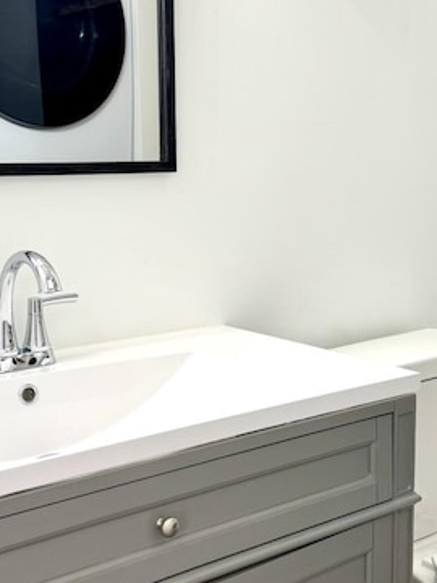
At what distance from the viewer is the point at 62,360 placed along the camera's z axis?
5.09ft

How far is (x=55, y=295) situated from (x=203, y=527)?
414 millimetres

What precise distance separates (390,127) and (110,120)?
0.71m

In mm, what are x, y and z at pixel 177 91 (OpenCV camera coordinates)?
(-72, -350, 1746)

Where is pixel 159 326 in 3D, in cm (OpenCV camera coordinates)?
(-11, 6, 177)

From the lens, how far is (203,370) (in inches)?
62.7

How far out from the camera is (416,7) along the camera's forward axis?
211 cm

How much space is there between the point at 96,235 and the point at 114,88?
25cm

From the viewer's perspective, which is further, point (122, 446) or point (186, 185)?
point (186, 185)

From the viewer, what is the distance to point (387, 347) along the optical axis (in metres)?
1.98

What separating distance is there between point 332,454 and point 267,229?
0.62 metres

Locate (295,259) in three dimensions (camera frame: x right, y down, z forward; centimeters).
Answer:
(15, -6, 196)

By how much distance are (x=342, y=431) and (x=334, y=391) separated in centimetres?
7

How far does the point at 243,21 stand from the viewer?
71.7 inches

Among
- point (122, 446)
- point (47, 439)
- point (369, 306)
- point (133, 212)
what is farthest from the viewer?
point (369, 306)

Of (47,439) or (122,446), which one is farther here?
(47,439)

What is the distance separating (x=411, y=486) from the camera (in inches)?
60.0

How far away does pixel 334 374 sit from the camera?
1.47m

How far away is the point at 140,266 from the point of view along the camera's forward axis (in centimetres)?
173

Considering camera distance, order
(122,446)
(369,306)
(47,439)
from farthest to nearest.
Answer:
(369,306), (47,439), (122,446)

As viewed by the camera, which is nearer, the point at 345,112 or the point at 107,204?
the point at 107,204

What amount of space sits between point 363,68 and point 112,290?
29.1 inches

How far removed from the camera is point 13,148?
155 centimetres
